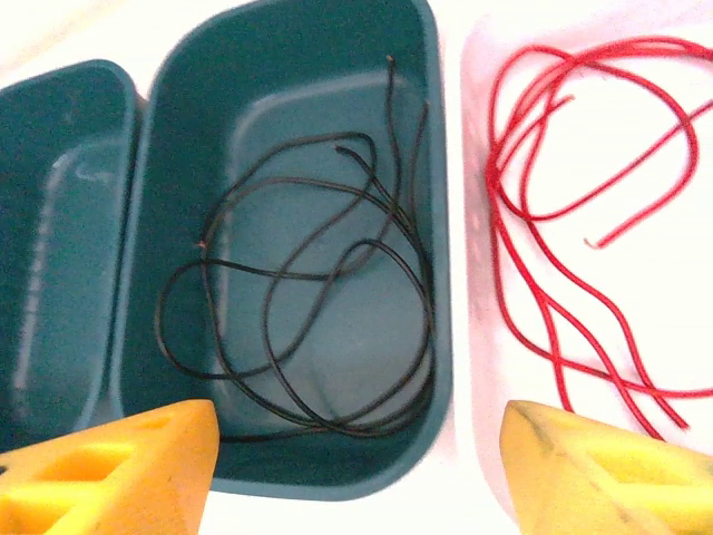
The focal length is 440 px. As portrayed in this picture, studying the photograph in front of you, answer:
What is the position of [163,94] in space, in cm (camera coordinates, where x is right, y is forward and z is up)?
(-11.0, 24.9, 9.9)

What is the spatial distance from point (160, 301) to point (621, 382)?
0.21m

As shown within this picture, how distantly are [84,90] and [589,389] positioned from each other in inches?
13.82

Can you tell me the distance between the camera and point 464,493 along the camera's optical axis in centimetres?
20.7

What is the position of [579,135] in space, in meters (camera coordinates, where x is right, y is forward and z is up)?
(0.116, 0.223, 0.068)

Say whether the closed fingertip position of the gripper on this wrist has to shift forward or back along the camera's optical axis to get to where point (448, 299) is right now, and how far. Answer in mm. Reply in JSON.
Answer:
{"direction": "forward", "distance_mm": 72}

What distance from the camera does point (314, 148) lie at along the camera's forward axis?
0.28 meters

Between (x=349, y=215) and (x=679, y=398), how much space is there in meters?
0.18

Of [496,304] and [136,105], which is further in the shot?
[136,105]

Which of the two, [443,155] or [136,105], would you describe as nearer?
[443,155]

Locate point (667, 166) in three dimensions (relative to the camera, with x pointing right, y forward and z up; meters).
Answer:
(0.149, 0.206, 0.048)

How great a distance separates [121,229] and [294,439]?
0.14m

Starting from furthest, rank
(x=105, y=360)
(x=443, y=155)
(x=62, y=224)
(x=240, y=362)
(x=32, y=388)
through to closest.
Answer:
(x=62, y=224) > (x=32, y=388) > (x=240, y=362) > (x=105, y=360) > (x=443, y=155)

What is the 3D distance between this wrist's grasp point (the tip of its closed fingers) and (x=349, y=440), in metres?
0.14

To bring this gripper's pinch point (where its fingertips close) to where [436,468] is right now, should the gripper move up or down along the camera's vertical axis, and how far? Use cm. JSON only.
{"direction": "down", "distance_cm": 6.5}

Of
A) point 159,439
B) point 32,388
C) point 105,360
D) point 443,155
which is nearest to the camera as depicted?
point 159,439

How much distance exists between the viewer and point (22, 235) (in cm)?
33.1

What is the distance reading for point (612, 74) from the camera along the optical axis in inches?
8.77

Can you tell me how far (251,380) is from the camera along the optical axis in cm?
25.4

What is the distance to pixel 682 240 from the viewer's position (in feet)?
0.65

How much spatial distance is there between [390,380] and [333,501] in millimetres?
75

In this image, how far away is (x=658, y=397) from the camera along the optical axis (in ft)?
0.61

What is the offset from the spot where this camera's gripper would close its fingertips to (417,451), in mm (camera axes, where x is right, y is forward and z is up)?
(21, 63, -33)

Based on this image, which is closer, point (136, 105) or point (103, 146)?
point (136, 105)

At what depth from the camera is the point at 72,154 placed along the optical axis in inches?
13.72

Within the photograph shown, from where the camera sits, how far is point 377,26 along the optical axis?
0.24m

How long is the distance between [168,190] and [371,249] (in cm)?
12.1
